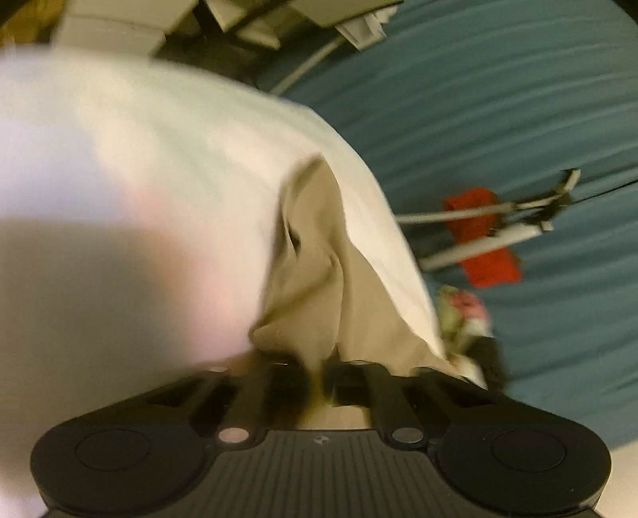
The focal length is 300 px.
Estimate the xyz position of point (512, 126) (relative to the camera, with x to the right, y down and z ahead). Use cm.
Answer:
(83.7, -63.7, 99.1)

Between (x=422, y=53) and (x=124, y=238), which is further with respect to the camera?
(x=422, y=53)

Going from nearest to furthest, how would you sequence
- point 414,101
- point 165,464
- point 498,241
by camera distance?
1. point 165,464
2. point 498,241
3. point 414,101

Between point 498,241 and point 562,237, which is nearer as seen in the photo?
point 498,241

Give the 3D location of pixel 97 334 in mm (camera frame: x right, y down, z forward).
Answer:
(-108, 30, 108)

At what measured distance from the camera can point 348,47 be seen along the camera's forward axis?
1.201 metres

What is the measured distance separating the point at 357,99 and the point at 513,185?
87.3 centimetres

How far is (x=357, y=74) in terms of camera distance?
127.0cm

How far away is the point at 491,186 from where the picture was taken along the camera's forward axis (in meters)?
1.116

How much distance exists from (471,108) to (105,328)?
57.24 inches

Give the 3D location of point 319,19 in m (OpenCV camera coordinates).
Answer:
(-0.013, -0.800, 0.682)

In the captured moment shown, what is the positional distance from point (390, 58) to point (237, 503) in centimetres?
161.4

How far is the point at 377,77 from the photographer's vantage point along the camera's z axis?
123.4 cm

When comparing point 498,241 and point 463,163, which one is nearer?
point 498,241

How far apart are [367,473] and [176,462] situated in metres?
0.039

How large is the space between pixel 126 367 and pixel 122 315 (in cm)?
2.6

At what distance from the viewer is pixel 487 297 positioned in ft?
3.970

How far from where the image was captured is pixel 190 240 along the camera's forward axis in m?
0.168

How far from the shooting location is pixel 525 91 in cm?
90.4

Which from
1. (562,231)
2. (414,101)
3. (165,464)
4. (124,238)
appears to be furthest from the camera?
(414,101)

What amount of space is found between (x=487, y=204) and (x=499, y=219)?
131 millimetres

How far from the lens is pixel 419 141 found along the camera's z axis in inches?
48.95

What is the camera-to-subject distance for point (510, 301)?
1155 millimetres
